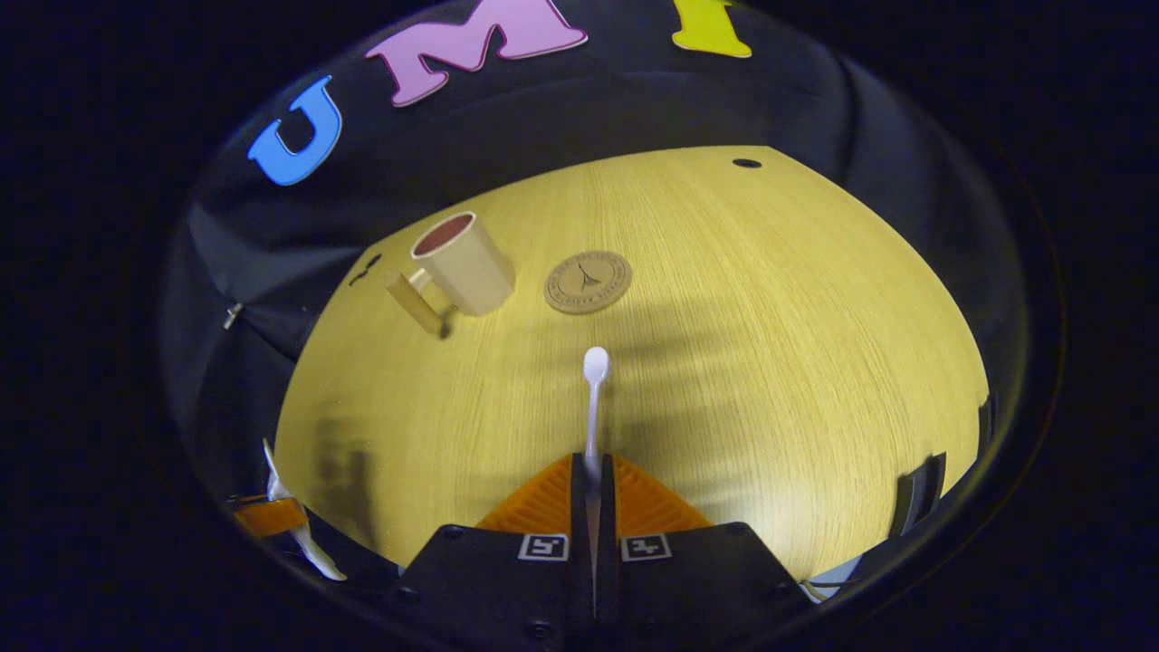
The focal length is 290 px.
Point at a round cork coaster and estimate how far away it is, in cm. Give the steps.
Pixel: (589, 279)
Endpoints: (546, 299), (628, 264)
Apparent size = sqrt((628 - 546)**2 + (299 - 264)**2) = 89 px
Real size ~ 9.2 cm
Depth = focal length * real size / apparent size = 290 * 9.2 / 89 = 30.0 cm
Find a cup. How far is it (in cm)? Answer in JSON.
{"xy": [456, 254], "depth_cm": 24.0}
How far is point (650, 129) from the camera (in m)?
0.442
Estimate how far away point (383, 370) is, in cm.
30.3
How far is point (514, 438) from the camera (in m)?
0.205
